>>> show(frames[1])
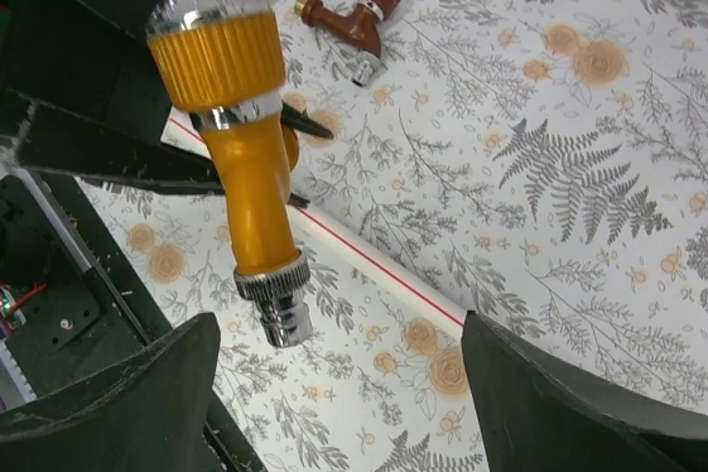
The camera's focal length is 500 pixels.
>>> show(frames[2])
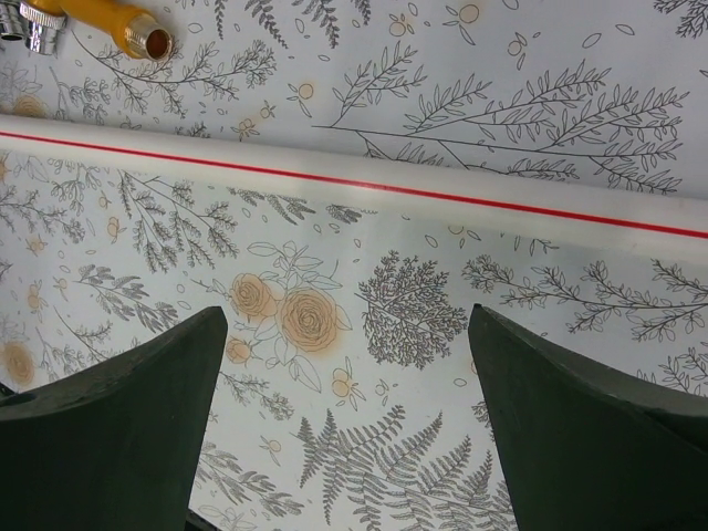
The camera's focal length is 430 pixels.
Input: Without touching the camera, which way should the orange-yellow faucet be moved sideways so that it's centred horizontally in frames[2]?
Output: right
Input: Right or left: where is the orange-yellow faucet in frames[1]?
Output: left
